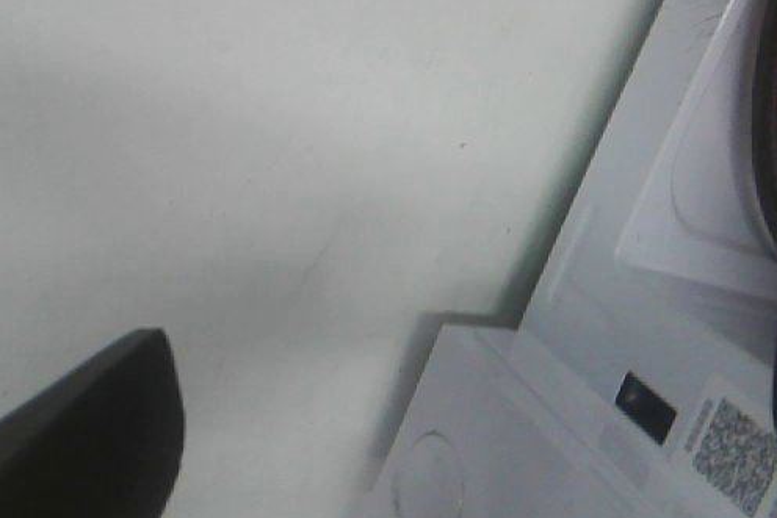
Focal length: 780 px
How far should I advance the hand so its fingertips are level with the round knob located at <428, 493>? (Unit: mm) 93
